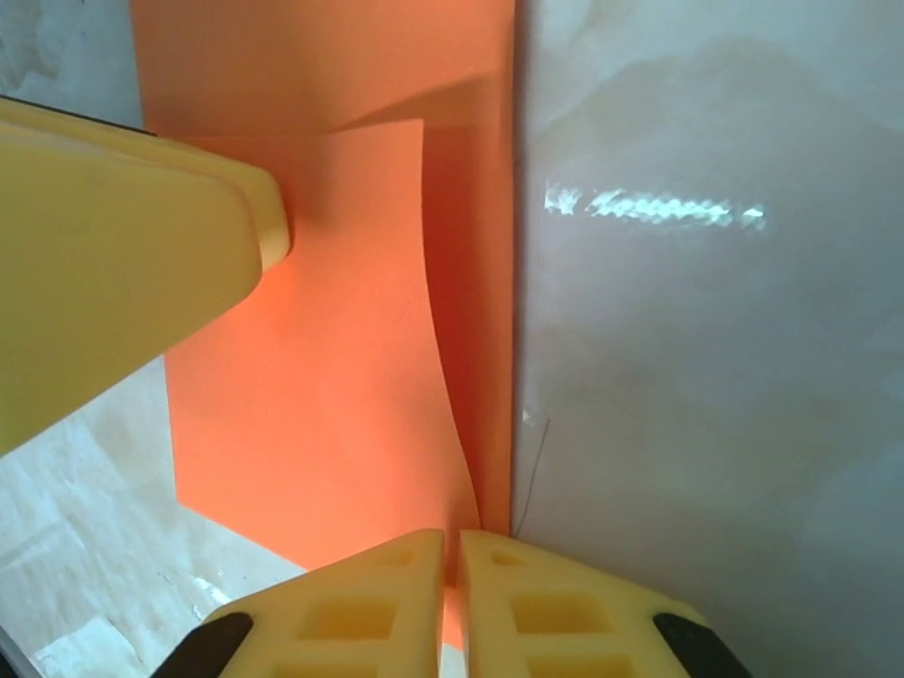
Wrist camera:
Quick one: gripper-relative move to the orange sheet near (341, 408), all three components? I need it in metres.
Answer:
Left by 0.021 metres, up by 0.018 metres, forward by 0.017 metres.
